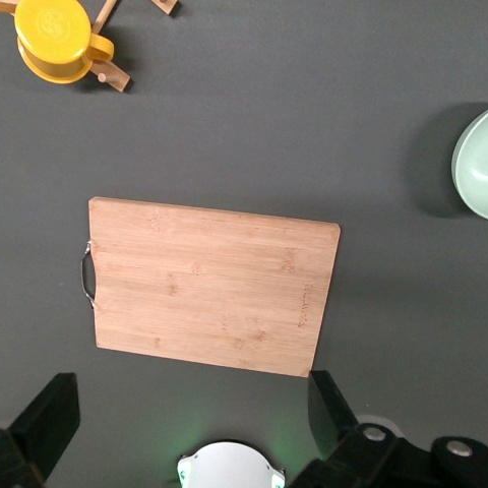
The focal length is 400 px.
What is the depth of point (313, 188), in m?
0.495
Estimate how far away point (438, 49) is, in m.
0.423
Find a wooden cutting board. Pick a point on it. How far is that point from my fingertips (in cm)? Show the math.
Where the fingertips would meet: at (194, 397), depth ≈ 16.4 cm
Wooden cutting board: at (210, 287), depth ≈ 55.0 cm
Forward = object depth − fingertip depth = 55.0 − 16.4 = 38.6 cm
Right of the fingertips ≈ -0.2 cm
Down from the fingertips ≈ -0.8 cm
Straight-line distance = √(forward² + right² + down²) = √(38.6² + (-0.2)² + (-0.8)²) = 38.6 cm
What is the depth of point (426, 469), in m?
0.099
